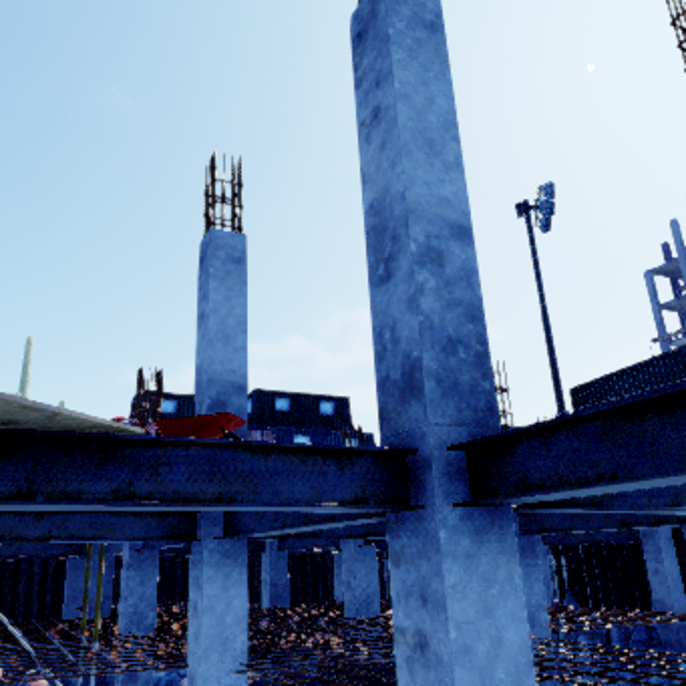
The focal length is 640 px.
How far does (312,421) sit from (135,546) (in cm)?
2503

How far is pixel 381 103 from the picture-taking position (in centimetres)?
532

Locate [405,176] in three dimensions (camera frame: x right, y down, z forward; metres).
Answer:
(0.45, -1.28, 4.90)

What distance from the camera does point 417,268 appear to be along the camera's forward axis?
4669mm

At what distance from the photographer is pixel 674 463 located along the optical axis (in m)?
3.09

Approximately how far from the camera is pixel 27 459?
130 inches

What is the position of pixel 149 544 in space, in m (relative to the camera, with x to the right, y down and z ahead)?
(-3.69, 3.77, 12.03)

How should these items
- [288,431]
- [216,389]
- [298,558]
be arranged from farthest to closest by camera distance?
1. [288,431]
2. [298,558]
3. [216,389]

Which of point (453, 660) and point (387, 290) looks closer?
point (453, 660)

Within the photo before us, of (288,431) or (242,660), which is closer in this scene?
(242,660)

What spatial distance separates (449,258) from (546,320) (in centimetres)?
2482

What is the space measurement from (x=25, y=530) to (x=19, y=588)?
1945 cm

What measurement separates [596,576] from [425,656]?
897 inches

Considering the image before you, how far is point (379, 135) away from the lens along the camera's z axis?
5.29m

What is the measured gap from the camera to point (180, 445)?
147 inches

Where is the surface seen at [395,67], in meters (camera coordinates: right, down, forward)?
(0.41, -2.26, 5.23)

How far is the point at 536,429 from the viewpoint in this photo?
12.2ft

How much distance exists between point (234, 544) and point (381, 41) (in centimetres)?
625

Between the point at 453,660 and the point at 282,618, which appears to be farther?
the point at 282,618

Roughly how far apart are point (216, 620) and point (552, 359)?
22504mm

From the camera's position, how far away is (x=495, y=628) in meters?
4.08

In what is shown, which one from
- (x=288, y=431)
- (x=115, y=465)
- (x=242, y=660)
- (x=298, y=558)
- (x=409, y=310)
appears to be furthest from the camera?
(x=288, y=431)

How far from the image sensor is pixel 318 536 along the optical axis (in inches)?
368
